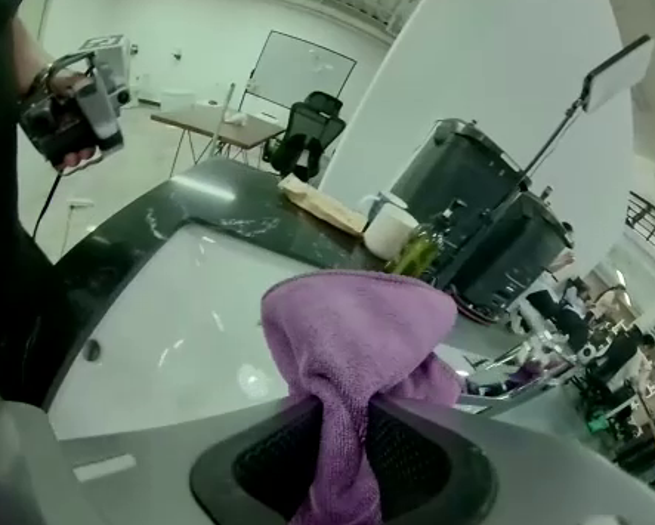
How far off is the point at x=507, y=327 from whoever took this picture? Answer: ~188.2 centimetres.
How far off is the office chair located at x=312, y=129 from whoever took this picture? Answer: ~191.8 centimetres.
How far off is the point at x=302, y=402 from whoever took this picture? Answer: ~8.9 centimetres.
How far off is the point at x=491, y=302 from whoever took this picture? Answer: ~154.6 centimetres.
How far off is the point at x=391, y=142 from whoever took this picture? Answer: ~79.6 centimetres.
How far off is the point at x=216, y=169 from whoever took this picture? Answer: ~45.4 centimetres.
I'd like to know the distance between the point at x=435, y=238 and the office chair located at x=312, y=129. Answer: ~199.0 centimetres.
